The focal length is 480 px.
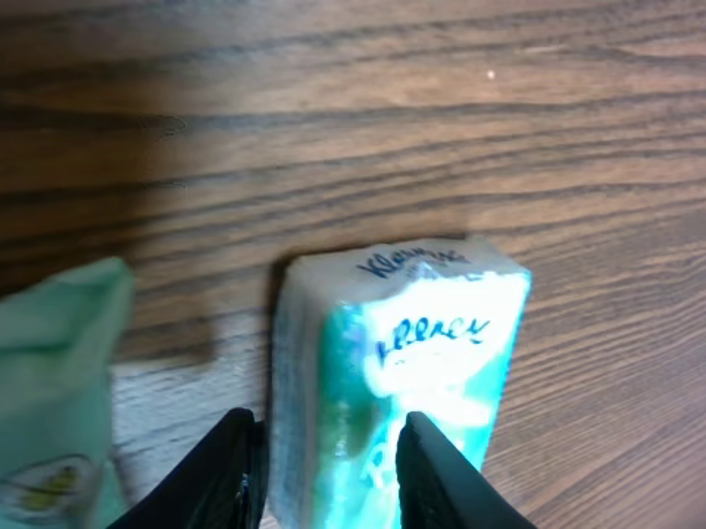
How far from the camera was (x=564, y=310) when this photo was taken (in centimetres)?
15.5

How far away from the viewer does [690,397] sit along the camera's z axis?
22.5 cm

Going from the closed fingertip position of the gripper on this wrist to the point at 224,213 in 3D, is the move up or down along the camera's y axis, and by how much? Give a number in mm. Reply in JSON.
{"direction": "up", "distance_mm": 44}

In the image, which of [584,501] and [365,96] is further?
[584,501]

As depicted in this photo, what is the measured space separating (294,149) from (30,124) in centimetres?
4.5

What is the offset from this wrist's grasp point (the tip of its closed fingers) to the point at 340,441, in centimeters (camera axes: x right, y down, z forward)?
(0.4, 0.1, -0.1)

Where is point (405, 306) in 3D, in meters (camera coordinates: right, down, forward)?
(0.010, 0.008, 0.092)

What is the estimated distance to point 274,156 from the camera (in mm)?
92

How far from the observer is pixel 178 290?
0.094 m

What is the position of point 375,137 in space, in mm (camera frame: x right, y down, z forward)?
(5, -27, 101)

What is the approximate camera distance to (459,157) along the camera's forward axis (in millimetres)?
113

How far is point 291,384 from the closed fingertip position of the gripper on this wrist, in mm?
13

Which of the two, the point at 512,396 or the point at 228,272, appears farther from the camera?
the point at 512,396

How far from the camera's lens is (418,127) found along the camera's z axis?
105 millimetres

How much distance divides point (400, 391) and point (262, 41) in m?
0.072

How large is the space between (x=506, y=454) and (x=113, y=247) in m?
0.150

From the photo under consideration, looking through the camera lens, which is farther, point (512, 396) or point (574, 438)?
point (574, 438)

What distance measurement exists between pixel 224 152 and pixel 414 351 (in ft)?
0.176

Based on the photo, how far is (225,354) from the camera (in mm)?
104

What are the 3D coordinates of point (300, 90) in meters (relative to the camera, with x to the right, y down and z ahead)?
(-0.010, -0.033, 0.090)

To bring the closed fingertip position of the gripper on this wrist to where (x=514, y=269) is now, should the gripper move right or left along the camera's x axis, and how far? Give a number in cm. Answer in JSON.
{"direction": "right", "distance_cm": 4.3}

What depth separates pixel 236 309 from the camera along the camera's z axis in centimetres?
10.1

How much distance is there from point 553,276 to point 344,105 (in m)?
0.087

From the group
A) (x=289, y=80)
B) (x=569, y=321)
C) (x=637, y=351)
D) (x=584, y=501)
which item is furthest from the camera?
(x=584, y=501)

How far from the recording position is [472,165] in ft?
0.380

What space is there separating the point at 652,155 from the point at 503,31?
71 millimetres

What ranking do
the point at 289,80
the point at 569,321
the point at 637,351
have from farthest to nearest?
the point at 637,351
the point at 569,321
the point at 289,80
